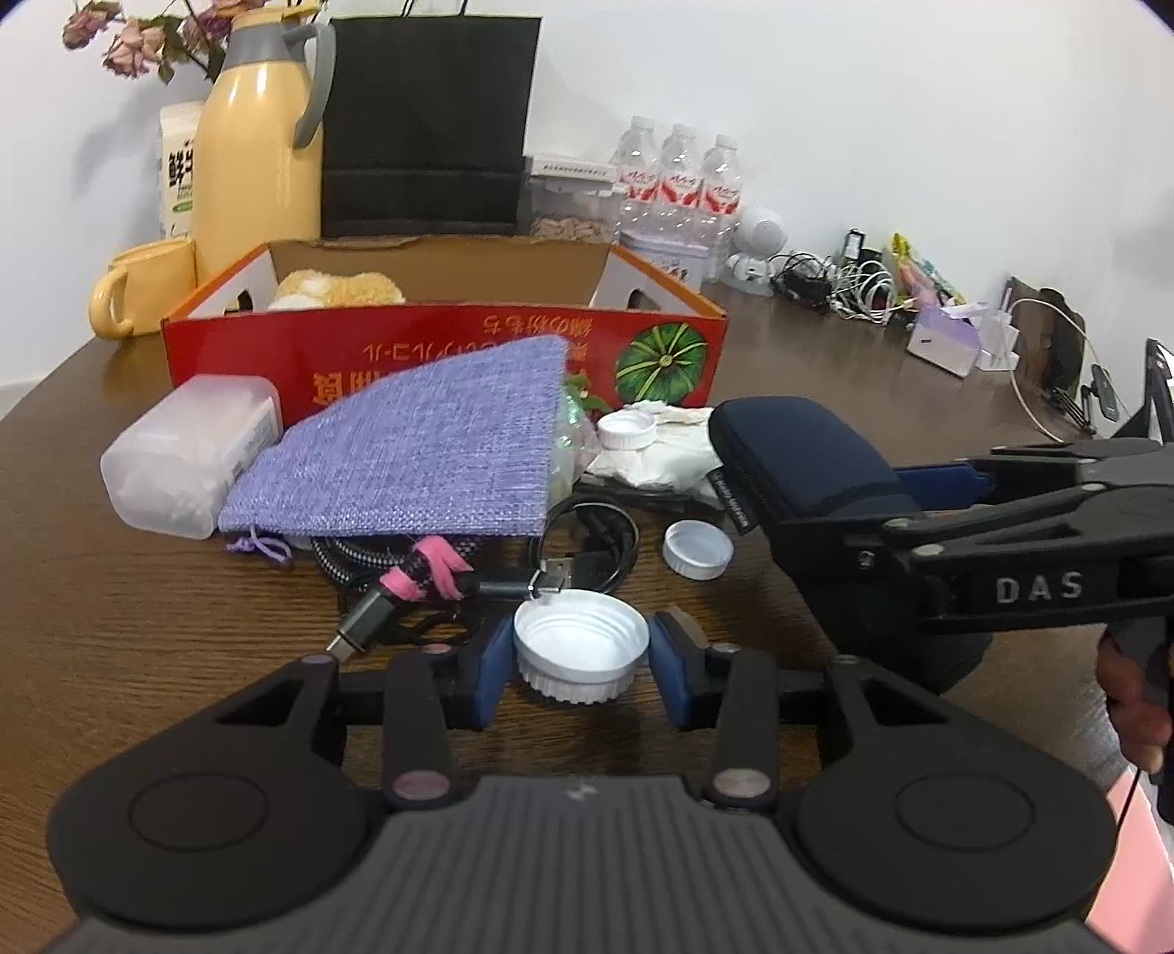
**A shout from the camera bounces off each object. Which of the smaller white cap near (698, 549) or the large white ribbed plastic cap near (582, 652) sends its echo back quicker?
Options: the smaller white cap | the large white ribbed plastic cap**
the large white ribbed plastic cap

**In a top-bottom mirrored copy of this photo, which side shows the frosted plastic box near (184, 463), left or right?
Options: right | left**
left

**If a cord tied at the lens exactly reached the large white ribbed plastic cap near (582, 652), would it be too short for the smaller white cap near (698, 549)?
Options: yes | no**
yes

